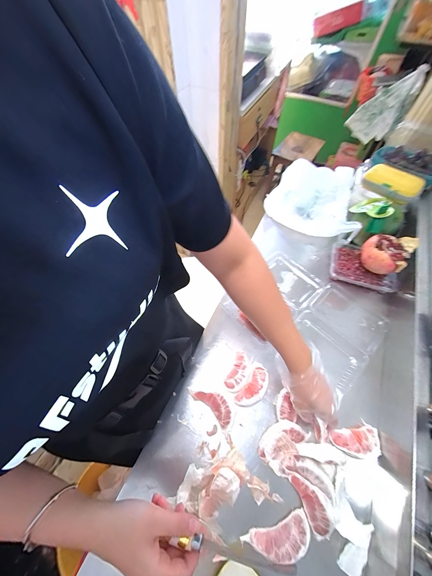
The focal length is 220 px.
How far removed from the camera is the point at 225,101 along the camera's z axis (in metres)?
0.914

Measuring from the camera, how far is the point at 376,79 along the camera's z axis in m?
1.315

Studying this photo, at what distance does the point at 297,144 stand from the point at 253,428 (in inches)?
74.40

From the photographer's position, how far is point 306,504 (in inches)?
15.16

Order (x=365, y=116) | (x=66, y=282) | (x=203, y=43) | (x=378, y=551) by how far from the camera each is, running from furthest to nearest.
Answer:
1. (x=365, y=116)
2. (x=203, y=43)
3. (x=378, y=551)
4. (x=66, y=282)

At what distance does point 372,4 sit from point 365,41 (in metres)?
0.238

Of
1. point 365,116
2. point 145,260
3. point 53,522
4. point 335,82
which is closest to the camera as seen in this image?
point 145,260

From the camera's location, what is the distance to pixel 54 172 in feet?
0.439

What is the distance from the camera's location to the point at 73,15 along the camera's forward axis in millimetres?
113

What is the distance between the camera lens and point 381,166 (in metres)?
0.657

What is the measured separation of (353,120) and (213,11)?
106.4 cm

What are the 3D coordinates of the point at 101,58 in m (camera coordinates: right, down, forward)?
(-0.064, -0.127, 0.123)

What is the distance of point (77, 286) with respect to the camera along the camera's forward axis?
0.524ft

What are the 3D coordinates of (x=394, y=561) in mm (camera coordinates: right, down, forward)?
(276, 423, 340)

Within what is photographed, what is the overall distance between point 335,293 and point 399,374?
0.254 metres

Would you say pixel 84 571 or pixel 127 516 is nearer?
pixel 127 516

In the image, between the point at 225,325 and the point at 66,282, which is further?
the point at 225,325

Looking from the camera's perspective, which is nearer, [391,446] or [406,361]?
[391,446]

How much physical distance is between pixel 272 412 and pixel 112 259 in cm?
45.5

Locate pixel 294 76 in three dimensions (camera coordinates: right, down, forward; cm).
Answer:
(59.1, -158.8, 165.5)

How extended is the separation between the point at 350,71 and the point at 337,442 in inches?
92.55

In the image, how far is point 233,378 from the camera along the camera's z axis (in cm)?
48.6

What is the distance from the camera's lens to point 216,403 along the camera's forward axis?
460 millimetres
